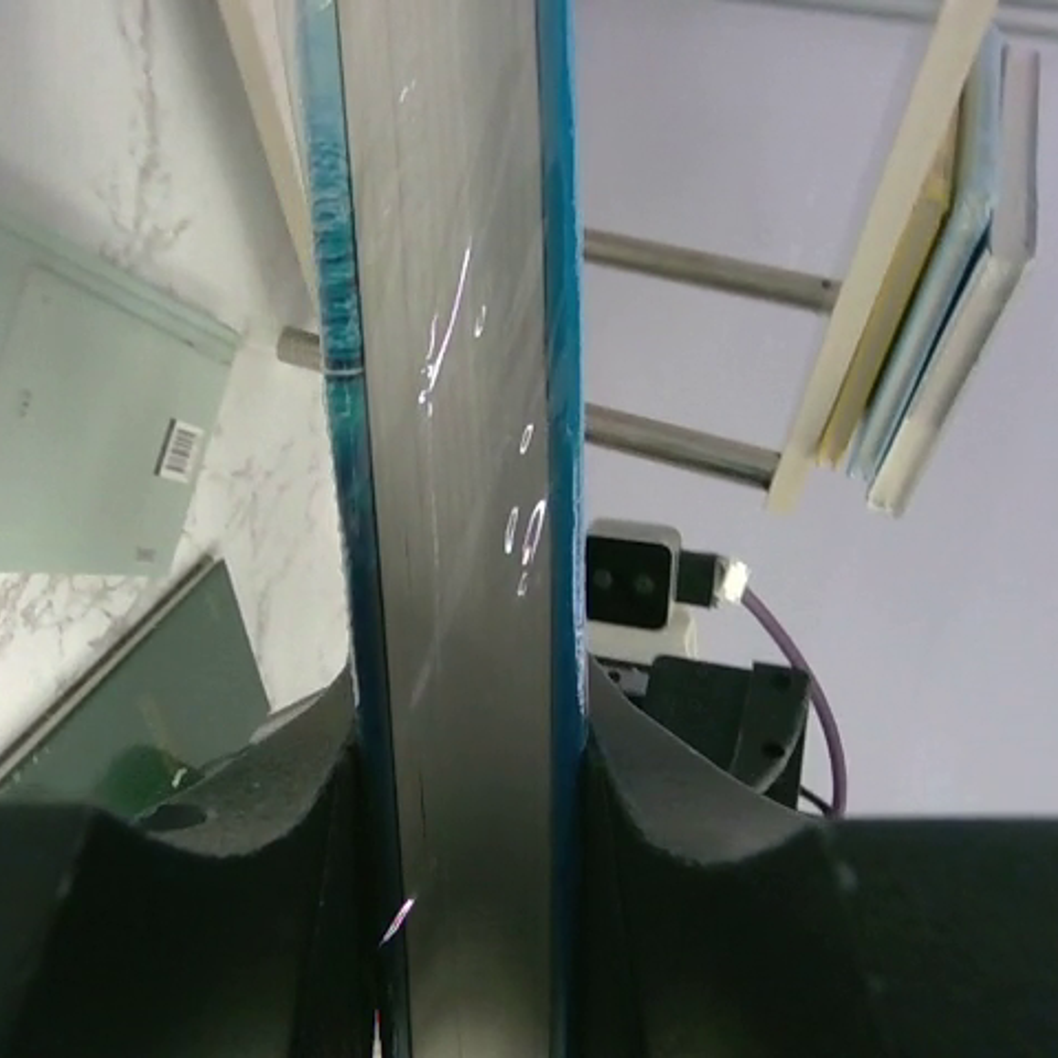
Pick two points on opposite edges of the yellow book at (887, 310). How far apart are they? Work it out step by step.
True span ≈ 15.5 cm
Endpoints: (823, 463), (955, 150)
Span in pixels = √((955 − 823)² + (463 − 150)²) = 340 px
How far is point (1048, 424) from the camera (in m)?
0.721
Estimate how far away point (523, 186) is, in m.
0.078
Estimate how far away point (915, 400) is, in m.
0.390
